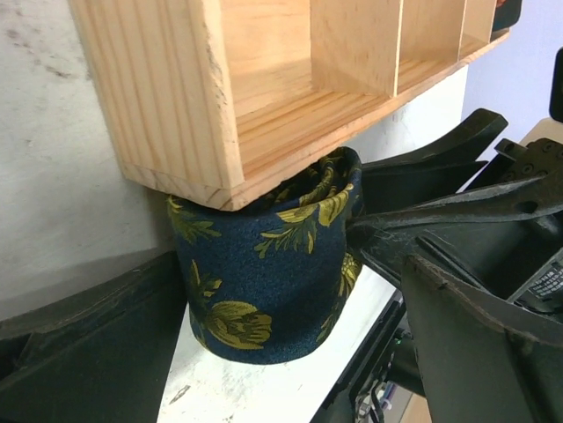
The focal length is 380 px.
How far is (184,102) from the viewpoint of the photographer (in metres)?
0.094

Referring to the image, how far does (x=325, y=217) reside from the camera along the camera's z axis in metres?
0.121

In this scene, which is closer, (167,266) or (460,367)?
(460,367)

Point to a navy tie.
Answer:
(264, 264)

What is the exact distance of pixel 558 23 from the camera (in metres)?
0.457

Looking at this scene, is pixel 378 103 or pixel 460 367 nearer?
pixel 460 367

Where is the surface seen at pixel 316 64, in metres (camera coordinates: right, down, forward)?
(0.018, -0.073, 0.190)

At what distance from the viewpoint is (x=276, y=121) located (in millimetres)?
153

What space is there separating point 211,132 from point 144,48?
0.085 ft

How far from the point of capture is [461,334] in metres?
0.086

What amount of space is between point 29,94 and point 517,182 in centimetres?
18.6

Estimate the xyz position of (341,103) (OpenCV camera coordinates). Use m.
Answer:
(0.027, -0.048, 0.170)

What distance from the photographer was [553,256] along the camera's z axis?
158 mm

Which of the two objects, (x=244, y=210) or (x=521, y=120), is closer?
(x=244, y=210)

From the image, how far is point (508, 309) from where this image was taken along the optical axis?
0.085 m

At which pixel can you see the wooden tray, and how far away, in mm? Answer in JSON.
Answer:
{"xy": [171, 88], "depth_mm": 94}

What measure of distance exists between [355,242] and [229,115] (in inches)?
3.49

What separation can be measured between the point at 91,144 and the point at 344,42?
0.120m

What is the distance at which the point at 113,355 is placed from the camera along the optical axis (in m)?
0.095
